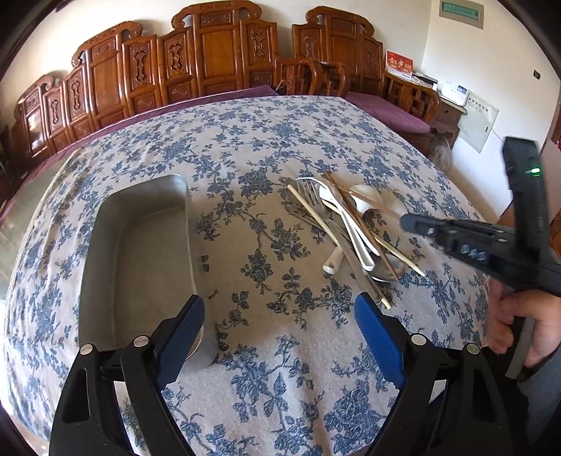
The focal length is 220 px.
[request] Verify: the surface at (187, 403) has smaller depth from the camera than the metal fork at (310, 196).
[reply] yep
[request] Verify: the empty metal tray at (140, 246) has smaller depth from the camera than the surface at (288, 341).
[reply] nope
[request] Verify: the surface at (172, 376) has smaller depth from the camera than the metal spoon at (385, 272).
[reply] yep
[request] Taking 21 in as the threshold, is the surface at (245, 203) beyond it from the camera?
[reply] nope
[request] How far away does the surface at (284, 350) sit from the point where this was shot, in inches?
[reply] ~6.7 in
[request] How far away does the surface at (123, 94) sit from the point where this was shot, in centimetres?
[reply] ~79.5 cm
